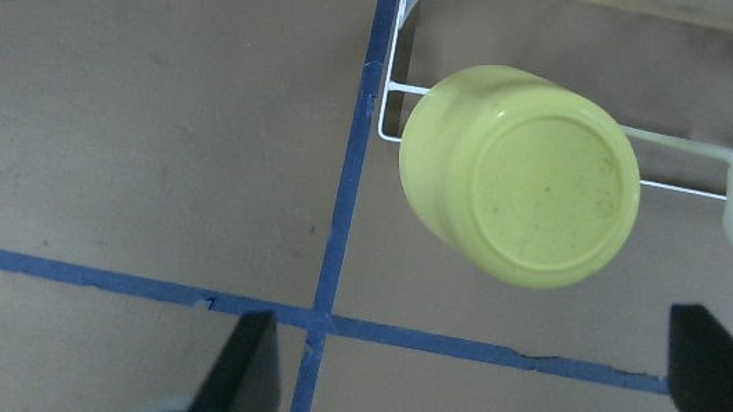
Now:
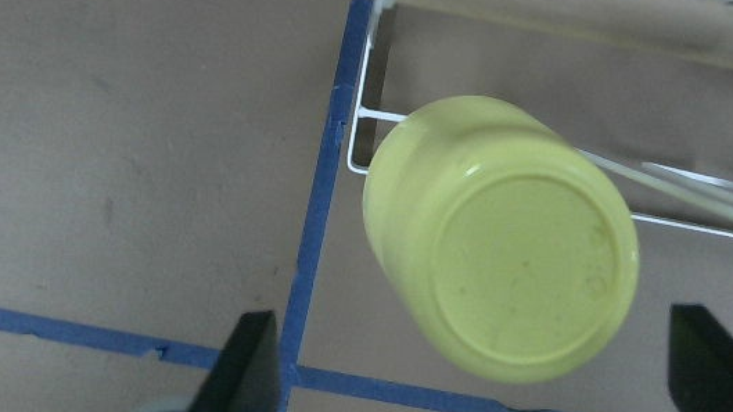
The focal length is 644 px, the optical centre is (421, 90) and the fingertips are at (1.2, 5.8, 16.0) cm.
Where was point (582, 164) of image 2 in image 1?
[594, 109]
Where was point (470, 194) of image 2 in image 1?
[502, 132]
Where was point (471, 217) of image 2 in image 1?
[503, 151]
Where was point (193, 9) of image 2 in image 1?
out of view
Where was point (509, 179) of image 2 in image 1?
[534, 119]
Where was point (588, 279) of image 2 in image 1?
[598, 202]
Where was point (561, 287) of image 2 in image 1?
[576, 209]
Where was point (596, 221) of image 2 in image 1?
[605, 154]
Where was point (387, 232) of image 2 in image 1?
[426, 172]
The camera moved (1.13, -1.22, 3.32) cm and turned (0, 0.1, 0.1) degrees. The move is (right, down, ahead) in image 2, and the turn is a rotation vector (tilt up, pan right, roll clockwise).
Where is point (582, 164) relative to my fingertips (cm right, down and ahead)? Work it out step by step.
In image 1: (594, 109)
Lens distortion: small
Without the rotation = (594, 109) rotated by (0, -0.1, -0.1) degrees = (593, 109)
Parallax in y = 109 - 164 = -55 px
Pixels from centre = 109 - 90 = 19 px
Depth = (focal length * move down - pixels from centre * move ahead) / parallax = (644 * (-1.22) - 19 * 3.32) / (-55) = (-785.68 - 63.08) / (-55) = -848.76 / (-55) = 15.4 cm
Right of the camera = (x - centre x) * depth / focal length = (582 - 421) * 15.4 / 644 = 3.9 cm
Down from the camera = (y - centre y) * depth / focal length = (164 - 90) * 15.4 / 644 = 1.8 cm
Offset = (right, down, depth) - fingertips = (3.9, 1.8, 15.4) - (1.2, 5.8, 16.0) = (2.7, -4.0, -0.6) cm
If I closed now, would that point be between the fingertips? no
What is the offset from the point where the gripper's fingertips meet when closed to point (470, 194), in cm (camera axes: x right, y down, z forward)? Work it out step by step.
In image 1: (502, 132)
Lens distortion: small
Without the rotation = (502, 132) rotated by (0, -0.1, -0.1) degrees = (501, 132)
Parallax in y = 132 - 194 = -62 px
Pixels from centre = 132 - 90 = 42 px
Depth = (focal length * move down - pixels from centre * move ahead) / parallax = (644 * (-1.22) - 42 * 3.32) / (-62) = (-785.68 - 139.44) / (-62) = -925.12 / (-62) = 14.9 cm
Right of the camera = (x - centre x) * depth / focal length = (470 - 421) * 14.9 / 644 = 1.1 cm
Down from the camera = (y - centre y) * depth / focal length = (194 - 90) * 14.9 / 644 = 2.4 cm
Offset = (right, down, depth) - fingertips = (1.1, 2.4, 14.9) - (1.2, 5.8, 16.0) = (-0.1, -3.4, -1.1) cm
If I closed now, would that point be between the fingertips? no
